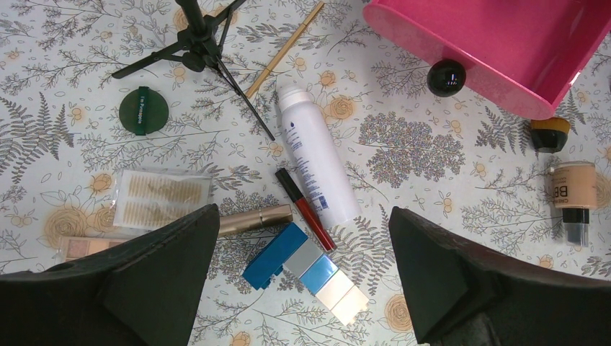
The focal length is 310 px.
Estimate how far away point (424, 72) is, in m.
0.382
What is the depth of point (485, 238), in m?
0.358
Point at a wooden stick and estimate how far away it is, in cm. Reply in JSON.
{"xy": [302, 28], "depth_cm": 37.2}
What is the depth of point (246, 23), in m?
0.368
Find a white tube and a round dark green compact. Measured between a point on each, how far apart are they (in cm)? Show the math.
White tube: at (336, 205), depth: about 30.4 cm
Round dark green compact: at (143, 109), depth: about 32.9 cm
Difference in the image plane: about 22.7 cm
Depth difference = 32.9 - 30.4 = 2.5 cm
Total distance = sqrt(difference in the image plane^2 + depth difference^2) = sqrt(22.7^2 + 2.5^2) = 22.8 cm
